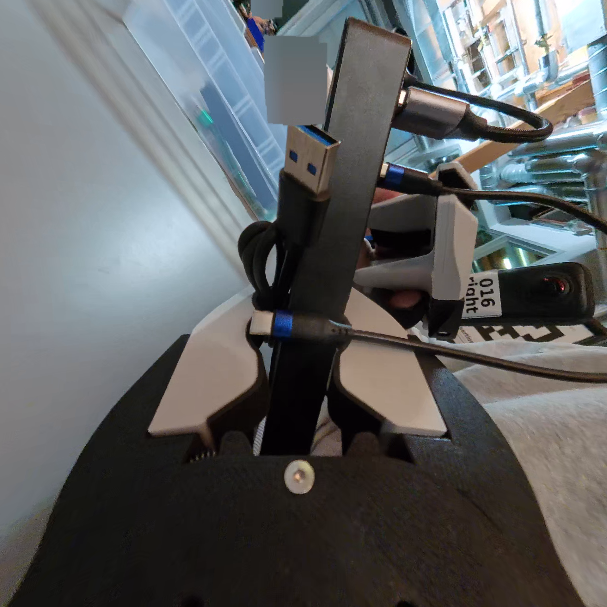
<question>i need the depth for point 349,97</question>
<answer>7.6 cm</answer>
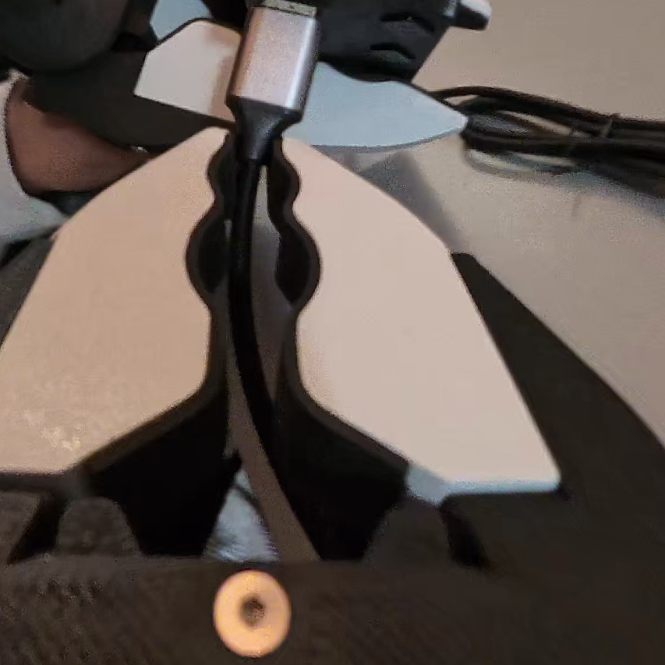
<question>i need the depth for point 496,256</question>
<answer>24.1 cm</answer>
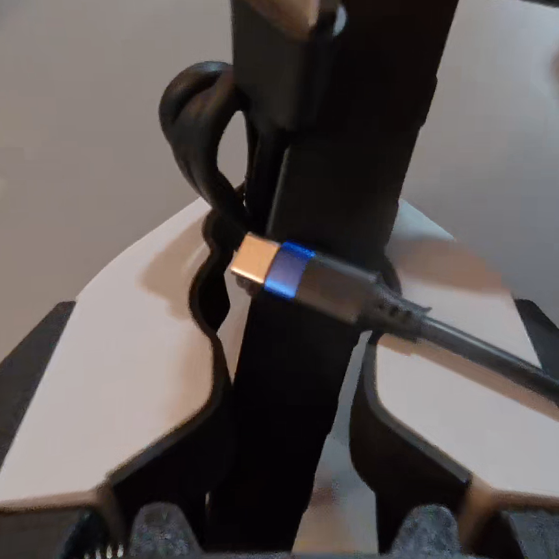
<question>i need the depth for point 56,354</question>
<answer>8.5 cm</answer>
